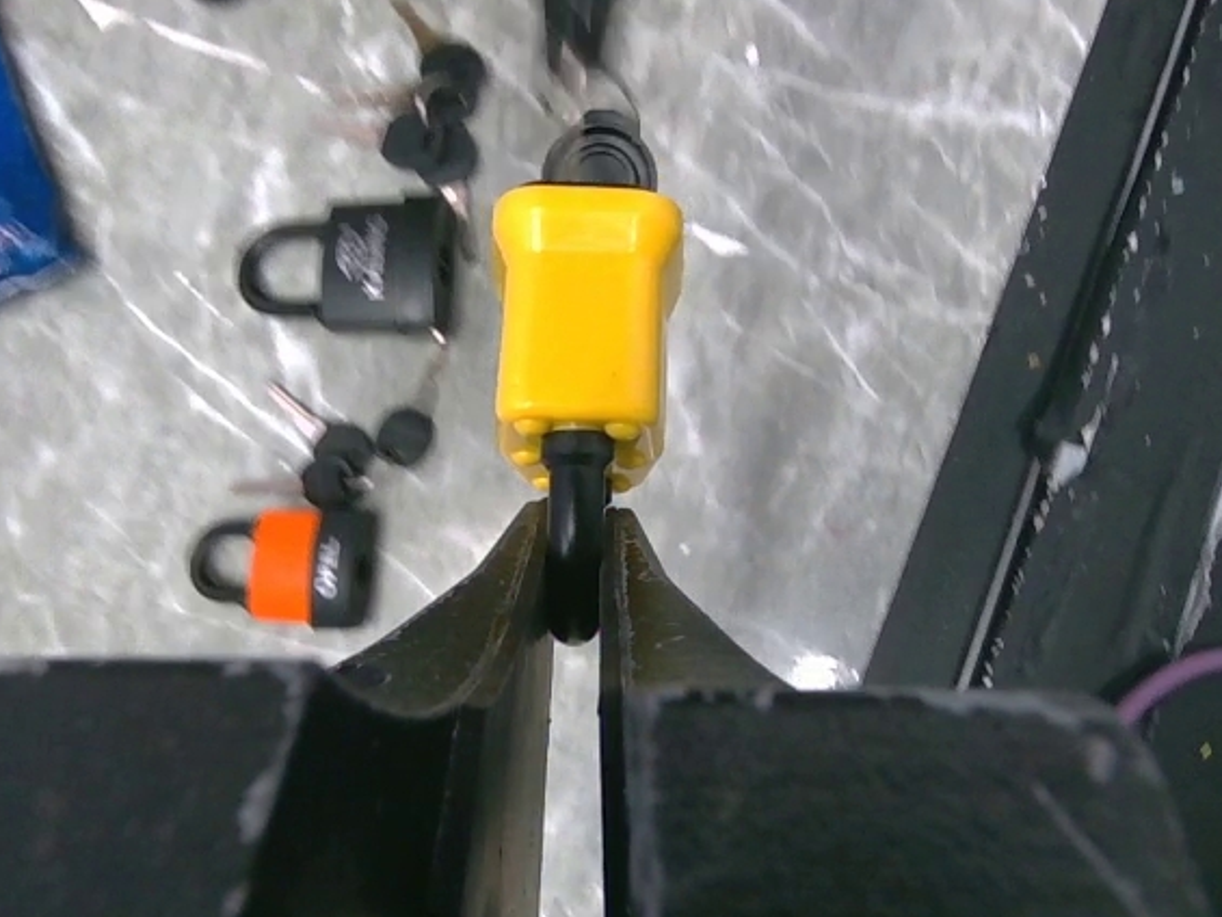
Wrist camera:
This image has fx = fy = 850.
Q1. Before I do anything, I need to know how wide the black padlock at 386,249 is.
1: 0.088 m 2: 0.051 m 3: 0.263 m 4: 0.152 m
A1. 2

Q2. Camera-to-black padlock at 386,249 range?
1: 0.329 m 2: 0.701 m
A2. 1

